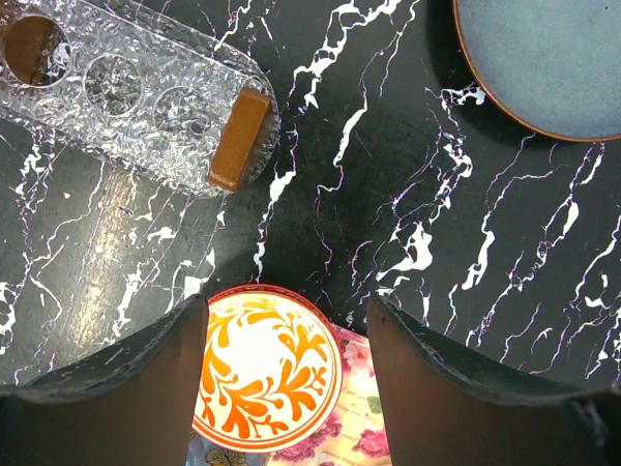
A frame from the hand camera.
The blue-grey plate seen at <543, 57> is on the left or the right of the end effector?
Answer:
right
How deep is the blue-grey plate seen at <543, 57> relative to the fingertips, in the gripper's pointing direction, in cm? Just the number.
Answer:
22.8
